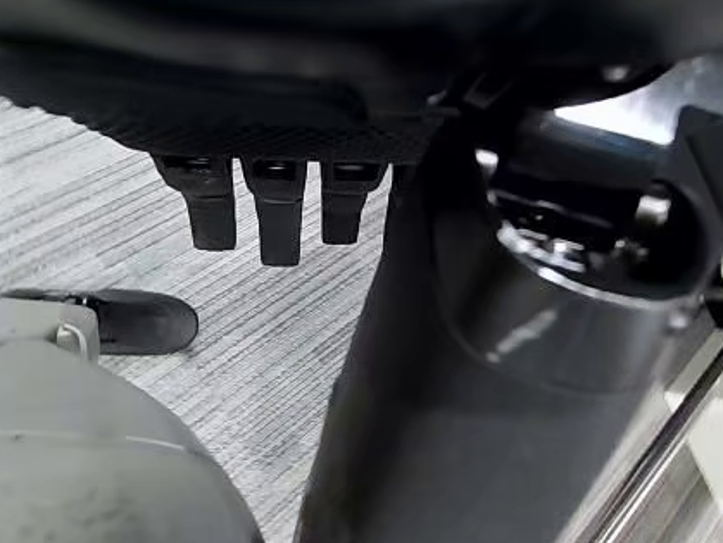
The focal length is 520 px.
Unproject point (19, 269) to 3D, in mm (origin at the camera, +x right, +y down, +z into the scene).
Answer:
(-359, -2, 537)

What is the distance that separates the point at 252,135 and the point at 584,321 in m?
0.054

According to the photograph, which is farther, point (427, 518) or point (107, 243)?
point (107, 243)

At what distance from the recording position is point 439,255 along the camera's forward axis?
0.076m

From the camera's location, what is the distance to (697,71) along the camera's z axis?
0.070 m

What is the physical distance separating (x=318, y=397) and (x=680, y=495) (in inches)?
27.75

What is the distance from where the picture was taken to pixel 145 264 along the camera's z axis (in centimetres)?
59.2

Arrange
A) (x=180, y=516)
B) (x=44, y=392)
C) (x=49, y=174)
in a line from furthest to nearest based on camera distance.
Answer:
(x=49, y=174), (x=44, y=392), (x=180, y=516)

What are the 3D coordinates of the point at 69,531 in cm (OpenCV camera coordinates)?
(-5.6, 5.0, 10.0)

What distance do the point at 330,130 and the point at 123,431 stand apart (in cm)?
10.0

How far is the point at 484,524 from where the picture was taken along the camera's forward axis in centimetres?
9.1

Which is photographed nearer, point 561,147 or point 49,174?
point 561,147

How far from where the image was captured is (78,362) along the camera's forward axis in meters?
0.165

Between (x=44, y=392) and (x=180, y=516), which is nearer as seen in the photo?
(x=180, y=516)

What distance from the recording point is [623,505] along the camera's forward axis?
61.8cm

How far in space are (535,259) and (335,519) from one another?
0.224ft

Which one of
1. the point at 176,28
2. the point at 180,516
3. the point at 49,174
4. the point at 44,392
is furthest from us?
the point at 49,174

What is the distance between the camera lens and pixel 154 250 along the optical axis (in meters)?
0.597

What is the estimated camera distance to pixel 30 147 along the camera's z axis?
547 mm

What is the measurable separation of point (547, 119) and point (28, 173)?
0.614 meters

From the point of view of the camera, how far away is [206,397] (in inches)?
24.16

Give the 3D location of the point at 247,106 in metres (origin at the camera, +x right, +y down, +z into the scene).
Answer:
(-0.015, -0.022, 0.069)

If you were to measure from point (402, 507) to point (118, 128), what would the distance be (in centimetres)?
7.9
